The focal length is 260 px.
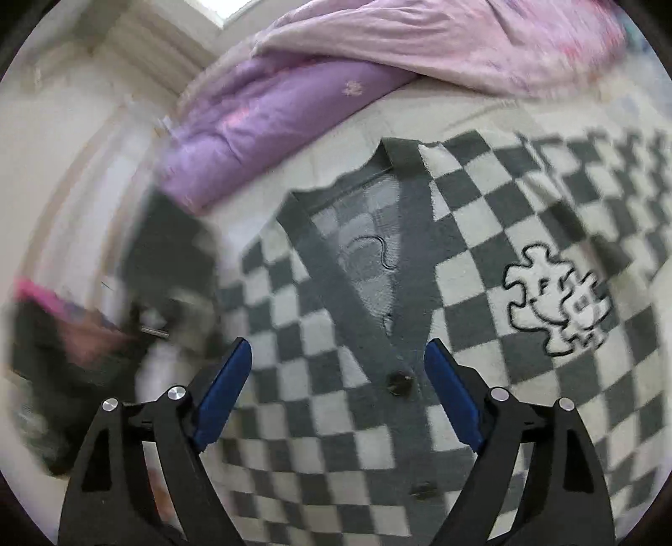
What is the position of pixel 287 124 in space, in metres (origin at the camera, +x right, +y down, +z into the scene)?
(-0.098, -0.302, 0.449)

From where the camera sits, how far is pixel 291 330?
31.7cm

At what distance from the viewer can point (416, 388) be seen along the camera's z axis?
21.9cm

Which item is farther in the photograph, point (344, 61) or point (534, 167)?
point (344, 61)

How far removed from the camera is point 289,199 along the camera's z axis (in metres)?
0.392

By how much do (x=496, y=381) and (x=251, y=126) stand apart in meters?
0.610

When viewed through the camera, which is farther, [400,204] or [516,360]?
[400,204]

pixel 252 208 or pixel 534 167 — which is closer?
pixel 534 167

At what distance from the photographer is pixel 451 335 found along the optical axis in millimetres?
218

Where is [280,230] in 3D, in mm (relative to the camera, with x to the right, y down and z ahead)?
(-88, -71, 395)

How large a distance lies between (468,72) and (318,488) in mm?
623

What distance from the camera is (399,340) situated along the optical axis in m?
0.243

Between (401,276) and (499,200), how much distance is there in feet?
0.452

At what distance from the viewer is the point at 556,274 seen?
178mm

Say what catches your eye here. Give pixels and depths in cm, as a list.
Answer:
- grey-and-white checkered cardigan (483,235): 23.1 cm

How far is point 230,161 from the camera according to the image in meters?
0.503

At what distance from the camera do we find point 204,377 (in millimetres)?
83

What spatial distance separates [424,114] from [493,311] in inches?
12.14
